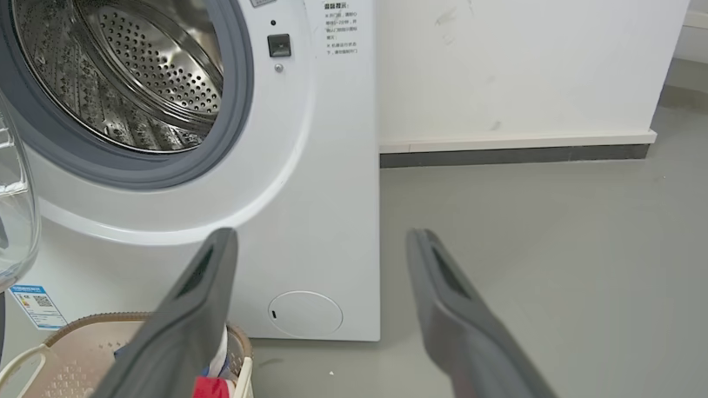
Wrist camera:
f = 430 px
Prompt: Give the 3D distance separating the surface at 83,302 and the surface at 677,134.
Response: 1498 millimetres

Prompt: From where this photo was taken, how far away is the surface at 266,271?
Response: 596 millimetres

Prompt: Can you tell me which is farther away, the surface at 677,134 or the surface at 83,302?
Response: The surface at 677,134

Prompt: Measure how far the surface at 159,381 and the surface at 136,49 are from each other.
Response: 908 millimetres

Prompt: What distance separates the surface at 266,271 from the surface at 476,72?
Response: 720 millimetres

